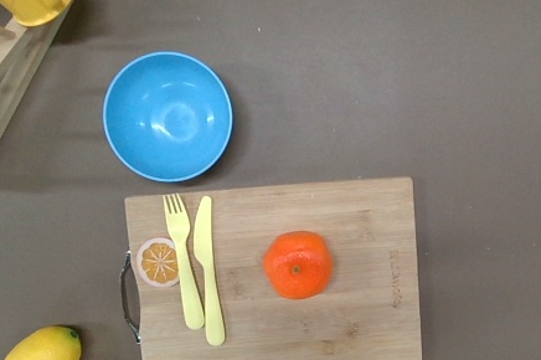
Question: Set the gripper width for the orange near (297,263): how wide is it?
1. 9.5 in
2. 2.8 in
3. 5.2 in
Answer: 2

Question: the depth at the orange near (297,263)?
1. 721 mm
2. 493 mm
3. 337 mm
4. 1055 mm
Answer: 2

